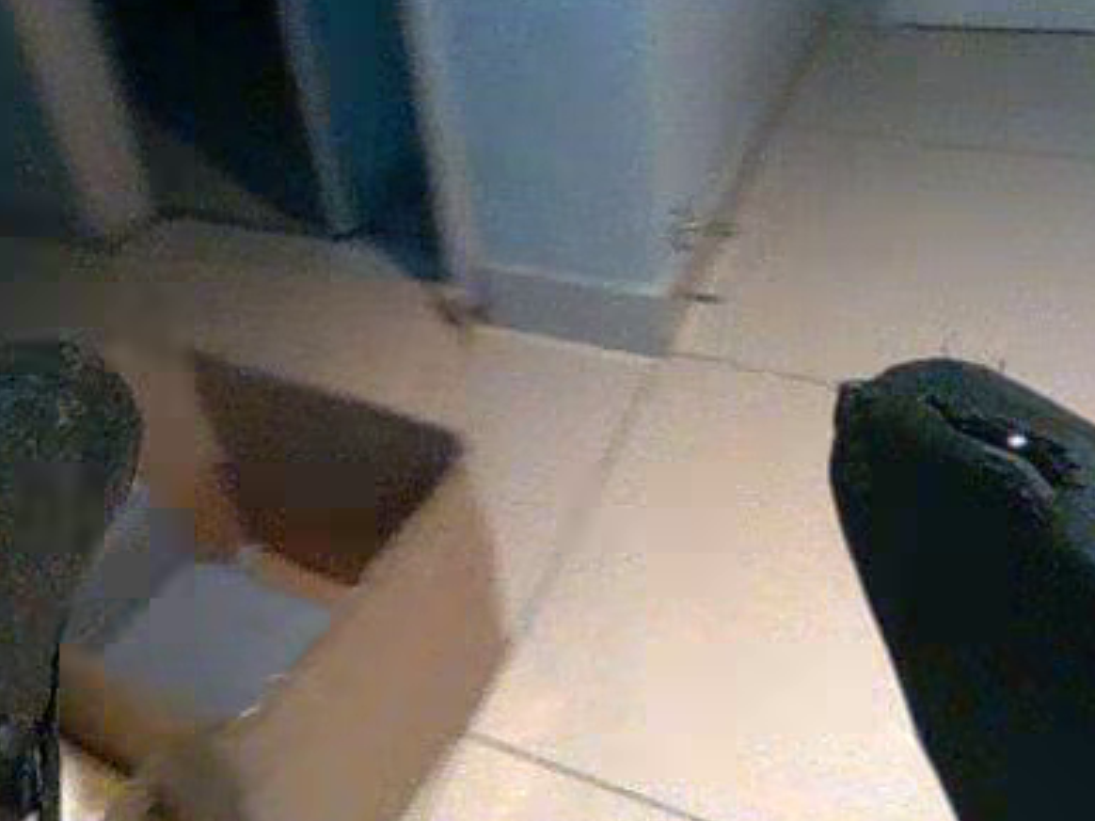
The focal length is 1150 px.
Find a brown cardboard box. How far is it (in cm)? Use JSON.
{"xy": [404, 582], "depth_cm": 82.1}
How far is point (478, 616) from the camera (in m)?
0.924
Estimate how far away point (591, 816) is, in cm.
88.1
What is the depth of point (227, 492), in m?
1.078
